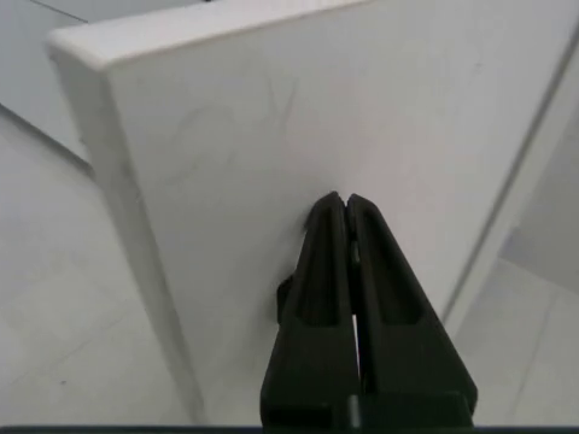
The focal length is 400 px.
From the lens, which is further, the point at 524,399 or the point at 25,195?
the point at 25,195

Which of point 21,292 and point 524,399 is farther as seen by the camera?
point 21,292

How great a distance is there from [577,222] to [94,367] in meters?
1.130

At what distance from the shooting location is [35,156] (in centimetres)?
144.1

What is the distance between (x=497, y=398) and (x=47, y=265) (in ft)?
3.571

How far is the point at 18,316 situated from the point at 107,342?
0.776 ft

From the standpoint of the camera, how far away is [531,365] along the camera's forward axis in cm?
78.5

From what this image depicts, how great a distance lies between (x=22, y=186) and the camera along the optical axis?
130.7 cm

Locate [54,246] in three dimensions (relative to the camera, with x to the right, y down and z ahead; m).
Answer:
(-0.623, 0.080, 1.093)

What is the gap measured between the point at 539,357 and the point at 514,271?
24.0cm

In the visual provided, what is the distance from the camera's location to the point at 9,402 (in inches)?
30.76

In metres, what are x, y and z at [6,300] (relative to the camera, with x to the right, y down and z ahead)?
(-0.660, 0.197, 0.965)

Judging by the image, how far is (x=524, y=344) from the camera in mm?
824

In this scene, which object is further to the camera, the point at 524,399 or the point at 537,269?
the point at 537,269

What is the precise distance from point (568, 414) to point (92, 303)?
1.033m

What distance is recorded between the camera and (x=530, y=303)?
0.900 m

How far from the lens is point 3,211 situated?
1217mm

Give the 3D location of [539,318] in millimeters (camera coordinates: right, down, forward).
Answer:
(583, 238, 868)

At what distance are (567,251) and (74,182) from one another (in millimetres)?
1448

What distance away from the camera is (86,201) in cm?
123.0

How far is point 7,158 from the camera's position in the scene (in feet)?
4.703
